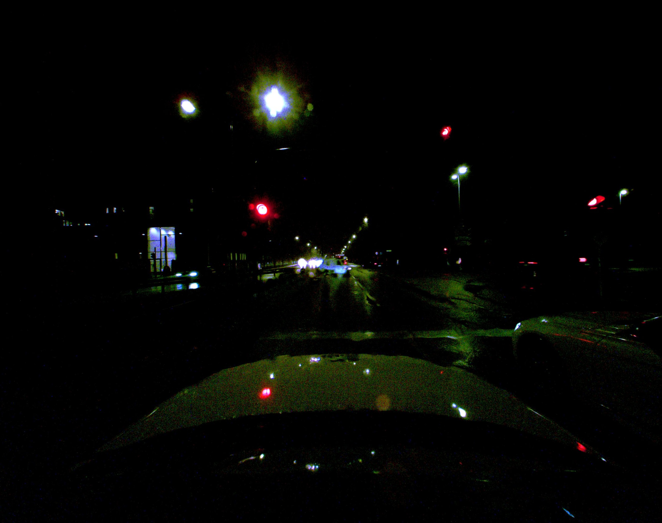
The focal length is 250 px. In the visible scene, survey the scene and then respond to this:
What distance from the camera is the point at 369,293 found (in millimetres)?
11509

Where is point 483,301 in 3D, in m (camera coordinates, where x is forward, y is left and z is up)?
(8.74, -5.22, -1.46)

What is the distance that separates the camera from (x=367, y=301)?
9014 millimetres

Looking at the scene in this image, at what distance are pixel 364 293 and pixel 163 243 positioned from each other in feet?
89.3

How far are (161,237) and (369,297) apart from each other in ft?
92.8

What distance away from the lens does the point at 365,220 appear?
56129mm

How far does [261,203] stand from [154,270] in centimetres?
2507

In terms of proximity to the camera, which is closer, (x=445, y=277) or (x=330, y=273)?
(x=445, y=277)

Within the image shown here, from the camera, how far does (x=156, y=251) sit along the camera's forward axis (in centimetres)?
2797

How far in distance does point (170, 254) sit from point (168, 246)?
2.92 feet

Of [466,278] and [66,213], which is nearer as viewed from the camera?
[66,213]

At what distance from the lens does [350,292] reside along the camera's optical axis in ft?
39.1

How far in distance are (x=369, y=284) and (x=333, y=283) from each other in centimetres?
841

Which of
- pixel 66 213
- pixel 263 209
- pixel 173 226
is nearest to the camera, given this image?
pixel 66 213

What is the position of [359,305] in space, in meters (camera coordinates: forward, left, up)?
(8.59, -0.85, -1.55)

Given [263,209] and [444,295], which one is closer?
[263,209]

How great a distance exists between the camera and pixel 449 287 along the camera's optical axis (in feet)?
42.6

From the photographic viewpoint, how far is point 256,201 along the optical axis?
900cm

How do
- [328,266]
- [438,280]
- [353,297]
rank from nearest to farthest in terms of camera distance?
[353,297] → [438,280] → [328,266]

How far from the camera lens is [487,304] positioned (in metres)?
8.02

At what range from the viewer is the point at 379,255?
173 feet

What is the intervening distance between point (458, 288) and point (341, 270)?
1192 centimetres

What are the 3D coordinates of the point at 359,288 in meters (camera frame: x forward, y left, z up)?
(13.02, -1.24, -1.51)
